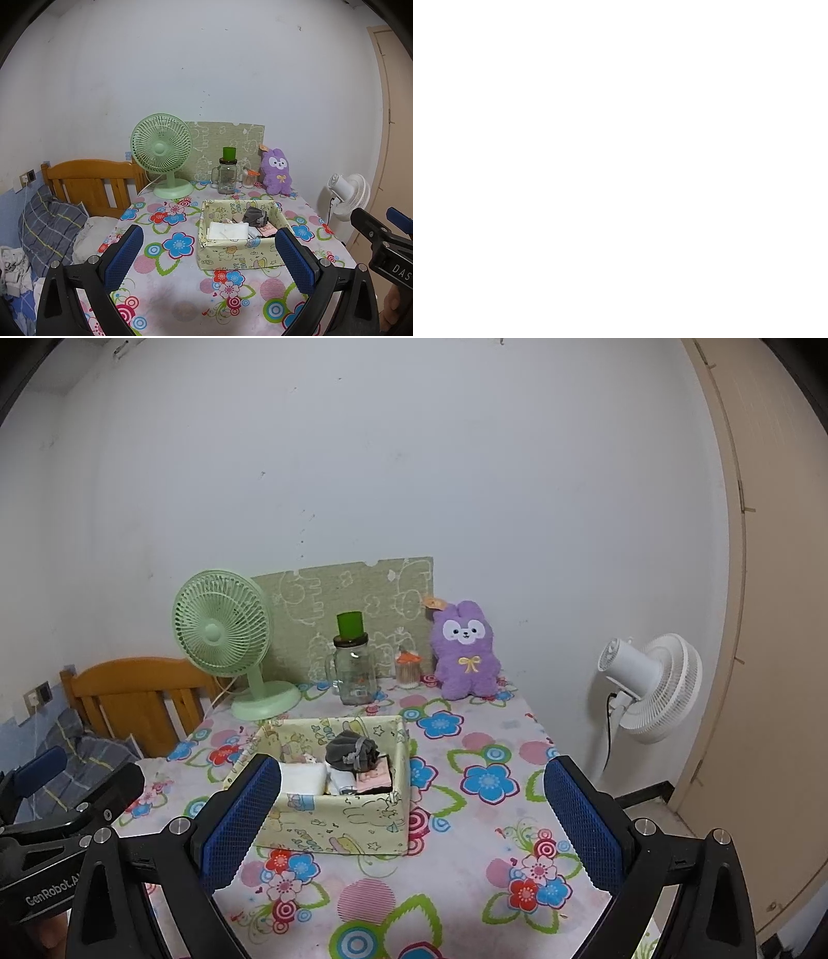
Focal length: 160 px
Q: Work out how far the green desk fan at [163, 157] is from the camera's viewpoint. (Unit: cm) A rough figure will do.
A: Approximately 50 centimetres.
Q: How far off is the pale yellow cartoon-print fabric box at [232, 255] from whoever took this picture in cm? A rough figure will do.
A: It's about 28 centimetres away.
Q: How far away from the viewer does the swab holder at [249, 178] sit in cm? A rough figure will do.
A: The camera is 68 centimetres from the swab holder at [249, 178].
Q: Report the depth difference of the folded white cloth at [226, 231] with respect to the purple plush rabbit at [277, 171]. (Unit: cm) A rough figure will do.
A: Just about -31 centimetres.
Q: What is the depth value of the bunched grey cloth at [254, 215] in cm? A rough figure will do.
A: 35 centimetres or so.
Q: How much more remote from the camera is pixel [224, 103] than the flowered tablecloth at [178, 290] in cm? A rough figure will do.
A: Pixel [224, 103] sits 38 centimetres further back.
